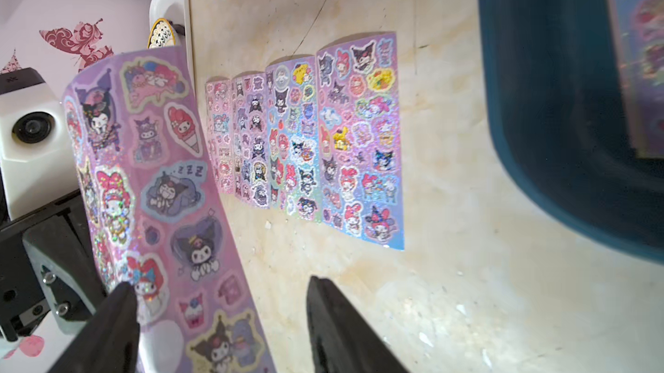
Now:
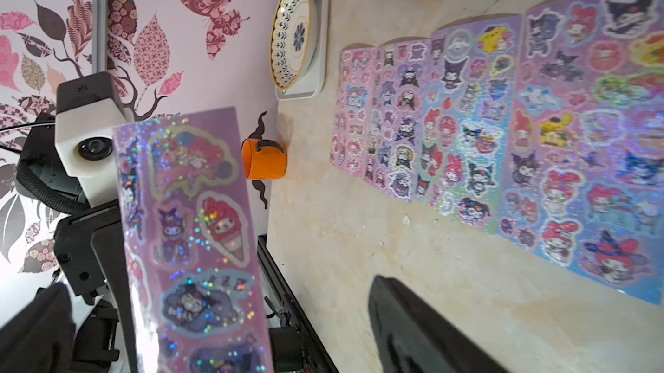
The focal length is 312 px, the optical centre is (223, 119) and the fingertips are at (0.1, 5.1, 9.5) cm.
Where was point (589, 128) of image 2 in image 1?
[356, 135]
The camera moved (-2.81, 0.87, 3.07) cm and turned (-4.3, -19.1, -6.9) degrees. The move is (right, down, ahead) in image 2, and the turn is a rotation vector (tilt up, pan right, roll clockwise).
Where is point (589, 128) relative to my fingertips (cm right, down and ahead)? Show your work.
Match in image 1: (356, 135)
Lens distortion: small
Without the rotation = (356, 135) rotated by (4.3, 19.1, 6.9) degrees = (502, 139)
Shift in x = 502 - 589 = -87 px
Pixels from centre = 502 - 223 = 279 px
Depth = (focal length · move right - pixels from centre · move ahead) / shift = (312 · (-2.81) - 279 · 3.07) / (-87) = (-876.72 - 856.53) / (-87) = -1733.25 / (-87) = 19.9 cm
Right of the camera = (x - centre x) · depth / focal length = (589 - 223) · 19.9 / 312 = 23.3 cm
Down from the camera = (y - centre y) · depth / focal length = (128 - 119) · 19.9 / 312 = 0.6 cm
Offset = (right, down, depth) - fingertips = (23.3, 0.6, 19.9) - (0.1, 5.1, 9.5) = (23.2, -4.5, 10.4) cm
Would closing now pinch that exact spot? no
